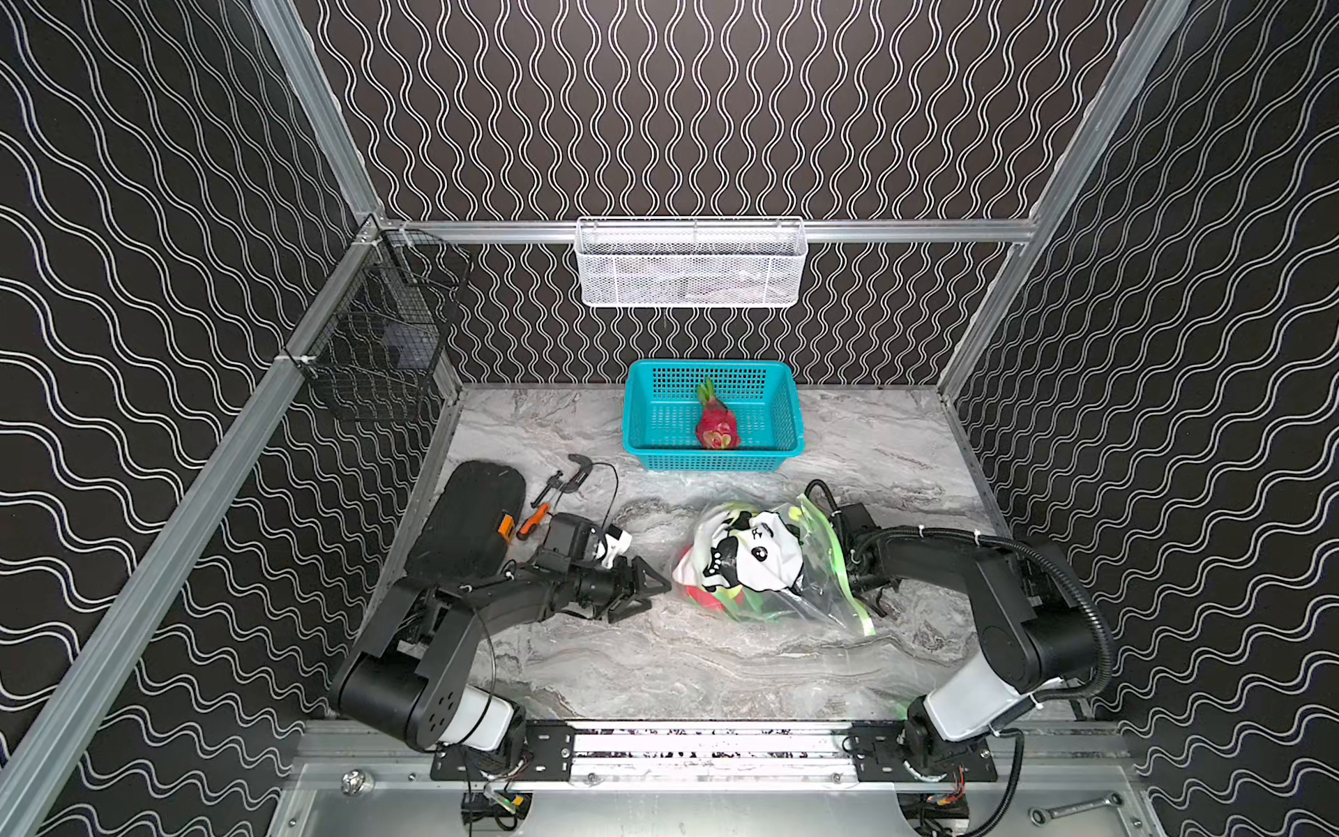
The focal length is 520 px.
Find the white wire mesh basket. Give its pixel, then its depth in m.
(687, 264), 1.053 m
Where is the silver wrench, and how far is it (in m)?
(1038, 815), 0.710 m
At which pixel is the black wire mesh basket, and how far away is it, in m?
(388, 312), 1.025 m
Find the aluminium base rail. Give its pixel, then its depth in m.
(602, 755), 0.772 m
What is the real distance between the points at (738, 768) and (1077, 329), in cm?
88.1
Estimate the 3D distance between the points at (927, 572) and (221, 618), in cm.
85.6
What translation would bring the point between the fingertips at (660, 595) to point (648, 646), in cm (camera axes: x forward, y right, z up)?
-0.5, -2.1, -8.4
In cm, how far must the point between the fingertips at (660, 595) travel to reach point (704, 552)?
10.6
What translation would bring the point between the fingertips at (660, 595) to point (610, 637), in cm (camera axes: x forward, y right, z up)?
0.6, -8.4, -7.3
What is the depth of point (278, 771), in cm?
72.9
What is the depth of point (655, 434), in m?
1.148
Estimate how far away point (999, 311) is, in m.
1.072
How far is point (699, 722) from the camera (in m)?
0.793
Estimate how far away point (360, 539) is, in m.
0.923
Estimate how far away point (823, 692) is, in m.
0.820
